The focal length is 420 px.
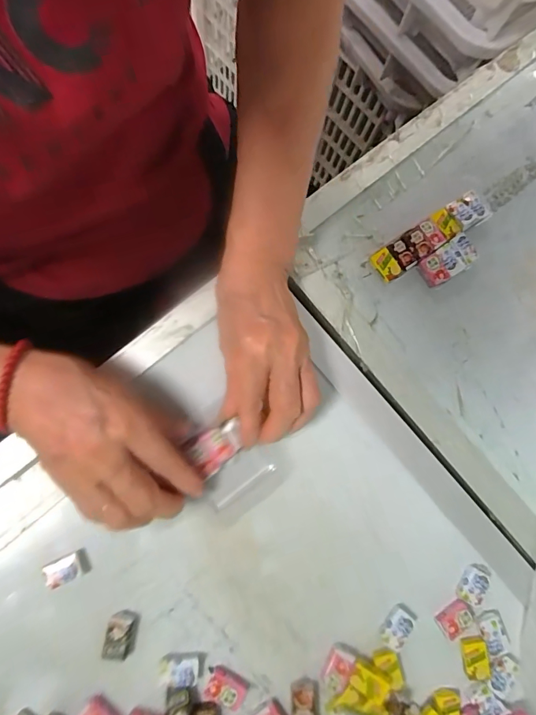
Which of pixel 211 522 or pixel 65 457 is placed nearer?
pixel 65 457

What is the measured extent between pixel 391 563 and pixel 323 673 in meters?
0.09

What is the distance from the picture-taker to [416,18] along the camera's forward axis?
1.702 ft

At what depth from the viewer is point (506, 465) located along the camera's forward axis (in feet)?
1.12

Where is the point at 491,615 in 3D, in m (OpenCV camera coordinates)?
(0.167, 0.193, 0.316)

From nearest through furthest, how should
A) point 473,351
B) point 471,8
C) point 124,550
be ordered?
1. point 124,550
2. point 473,351
3. point 471,8

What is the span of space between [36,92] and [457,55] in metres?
0.51

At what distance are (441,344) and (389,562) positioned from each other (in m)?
0.18

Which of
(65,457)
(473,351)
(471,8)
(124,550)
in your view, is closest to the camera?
(65,457)

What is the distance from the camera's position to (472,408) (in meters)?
0.35

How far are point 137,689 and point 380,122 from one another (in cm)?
82.2

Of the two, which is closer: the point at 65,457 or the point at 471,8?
the point at 65,457

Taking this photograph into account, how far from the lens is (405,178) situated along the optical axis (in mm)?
374

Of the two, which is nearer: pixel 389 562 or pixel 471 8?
pixel 389 562

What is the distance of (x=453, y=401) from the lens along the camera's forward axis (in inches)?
13.56

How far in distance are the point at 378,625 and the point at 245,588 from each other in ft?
0.33

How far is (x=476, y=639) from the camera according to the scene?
0.31 meters

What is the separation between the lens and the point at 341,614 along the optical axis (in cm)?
30.6

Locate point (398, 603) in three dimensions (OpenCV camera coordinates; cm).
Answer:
(9.6, 18.1, 31.3)

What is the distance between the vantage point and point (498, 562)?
0.33 meters

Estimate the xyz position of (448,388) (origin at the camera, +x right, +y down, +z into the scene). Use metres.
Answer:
(0.148, 0.025, 0.347)

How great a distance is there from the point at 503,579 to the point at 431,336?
195mm

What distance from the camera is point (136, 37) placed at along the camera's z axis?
19.8cm
